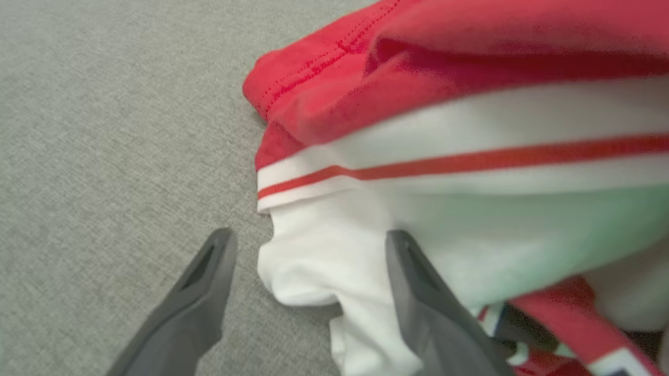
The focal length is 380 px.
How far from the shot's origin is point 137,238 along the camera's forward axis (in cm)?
13.0

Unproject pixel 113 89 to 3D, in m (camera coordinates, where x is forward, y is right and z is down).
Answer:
(0.186, -0.114, -0.051)

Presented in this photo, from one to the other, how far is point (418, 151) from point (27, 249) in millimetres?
142

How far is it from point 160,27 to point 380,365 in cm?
23.2

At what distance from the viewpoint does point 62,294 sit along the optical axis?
117 millimetres

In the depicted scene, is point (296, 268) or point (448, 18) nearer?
point (448, 18)

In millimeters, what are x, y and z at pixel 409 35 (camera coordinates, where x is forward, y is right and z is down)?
(85, 16, -33)

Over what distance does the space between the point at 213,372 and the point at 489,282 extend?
0.08m

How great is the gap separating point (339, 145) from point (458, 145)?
3.6 centimetres

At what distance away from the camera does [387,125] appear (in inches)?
3.78

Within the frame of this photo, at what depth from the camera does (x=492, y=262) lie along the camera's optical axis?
3.55 inches

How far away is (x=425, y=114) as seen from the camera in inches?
3.47

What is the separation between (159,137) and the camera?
16.3cm

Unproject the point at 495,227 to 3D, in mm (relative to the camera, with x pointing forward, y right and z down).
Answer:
(89, 36, 9)

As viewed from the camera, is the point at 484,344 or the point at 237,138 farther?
the point at 237,138

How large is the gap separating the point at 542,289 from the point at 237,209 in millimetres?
98

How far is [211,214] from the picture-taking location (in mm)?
137

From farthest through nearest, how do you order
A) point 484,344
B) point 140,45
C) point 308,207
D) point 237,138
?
point 140,45
point 237,138
point 308,207
point 484,344

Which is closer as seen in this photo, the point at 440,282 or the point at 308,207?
the point at 440,282

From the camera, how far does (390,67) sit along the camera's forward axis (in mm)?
92

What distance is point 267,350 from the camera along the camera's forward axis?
0.11 m

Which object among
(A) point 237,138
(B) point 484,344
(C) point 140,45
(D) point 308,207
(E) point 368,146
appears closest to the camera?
(B) point 484,344
